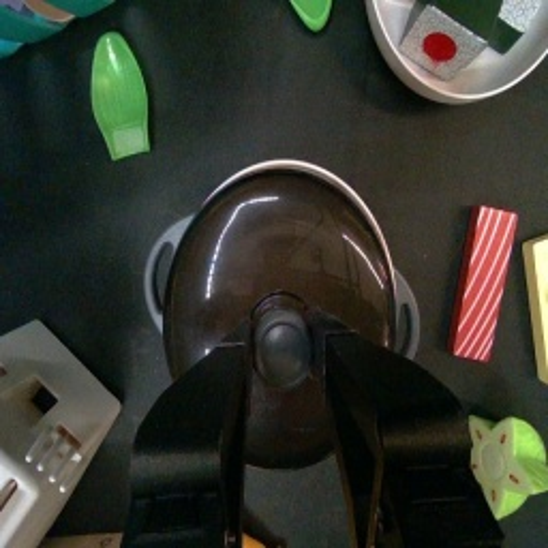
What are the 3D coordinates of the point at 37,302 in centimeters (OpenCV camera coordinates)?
(-16.7, 1.4, 23.3)

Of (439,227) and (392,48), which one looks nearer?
(392,48)

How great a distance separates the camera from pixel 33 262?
0.229 meters

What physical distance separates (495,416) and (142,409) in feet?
0.853

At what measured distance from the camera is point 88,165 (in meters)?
0.221

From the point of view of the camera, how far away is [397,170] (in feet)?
0.729

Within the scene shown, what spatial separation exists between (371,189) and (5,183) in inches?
9.63

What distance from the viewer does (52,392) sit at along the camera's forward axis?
0.199 meters

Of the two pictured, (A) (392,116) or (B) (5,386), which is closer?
(B) (5,386)

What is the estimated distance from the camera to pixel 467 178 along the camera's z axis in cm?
22.3

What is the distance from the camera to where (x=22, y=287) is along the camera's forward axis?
231 millimetres

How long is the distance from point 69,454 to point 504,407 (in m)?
0.281

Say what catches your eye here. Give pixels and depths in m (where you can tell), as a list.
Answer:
- pot lid (268,236)
- red striped block (486,279): 0.221 m
- white bowl (431,88): 0.188 m

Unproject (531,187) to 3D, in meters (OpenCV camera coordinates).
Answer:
(0.173, -0.045, 0.224)

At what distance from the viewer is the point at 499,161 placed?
0.222m

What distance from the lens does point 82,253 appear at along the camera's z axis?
0.750 ft

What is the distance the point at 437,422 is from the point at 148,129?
0.690 feet
